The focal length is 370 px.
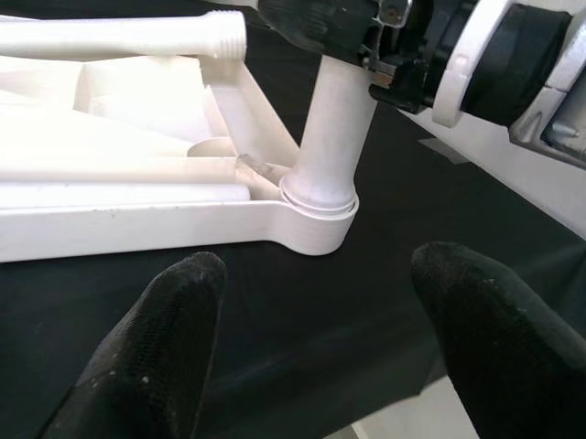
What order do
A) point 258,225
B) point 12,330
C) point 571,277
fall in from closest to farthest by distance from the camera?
1. point 12,330
2. point 258,225
3. point 571,277

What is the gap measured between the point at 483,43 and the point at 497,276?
0.123m

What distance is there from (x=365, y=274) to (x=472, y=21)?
185mm

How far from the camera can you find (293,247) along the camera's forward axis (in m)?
0.292

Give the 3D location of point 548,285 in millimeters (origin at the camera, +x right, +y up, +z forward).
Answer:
(247, -65, 356)

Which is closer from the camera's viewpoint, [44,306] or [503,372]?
[503,372]

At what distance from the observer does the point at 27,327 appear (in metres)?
0.209

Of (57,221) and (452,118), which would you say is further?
(57,221)

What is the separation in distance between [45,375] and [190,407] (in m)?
0.175

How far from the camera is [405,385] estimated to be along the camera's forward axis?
0.290 metres

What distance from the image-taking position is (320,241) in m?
0.285

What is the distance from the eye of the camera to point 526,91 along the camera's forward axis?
16.0 cm

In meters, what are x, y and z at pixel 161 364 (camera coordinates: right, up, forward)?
(-0.022, -0.024, 0.061)

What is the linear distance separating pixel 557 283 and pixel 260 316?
30.3 centimetres

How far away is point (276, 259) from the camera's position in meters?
0.284

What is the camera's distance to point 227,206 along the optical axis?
0.871ft

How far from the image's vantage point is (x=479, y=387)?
0.237 ft

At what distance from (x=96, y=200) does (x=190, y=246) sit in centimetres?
7.3

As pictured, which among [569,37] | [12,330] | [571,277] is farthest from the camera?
[571,277]

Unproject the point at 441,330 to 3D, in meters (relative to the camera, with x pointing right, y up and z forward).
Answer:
(0.034, -0.026, 0.086)

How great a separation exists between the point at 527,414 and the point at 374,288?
220 millimetres

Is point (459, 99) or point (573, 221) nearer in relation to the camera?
point (459, 99)

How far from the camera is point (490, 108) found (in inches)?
6.74
